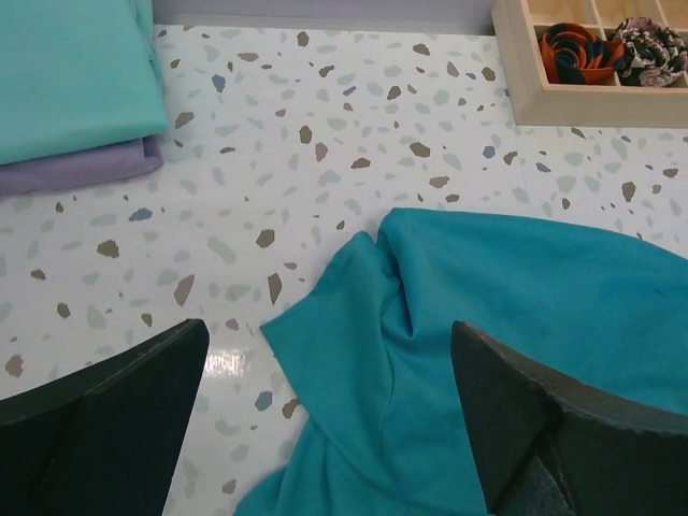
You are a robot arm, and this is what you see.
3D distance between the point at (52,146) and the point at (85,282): 10.9 cm.
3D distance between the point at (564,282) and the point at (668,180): 18.7 cm.
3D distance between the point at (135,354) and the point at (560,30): 47.0 cm.
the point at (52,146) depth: 32.3 cm.
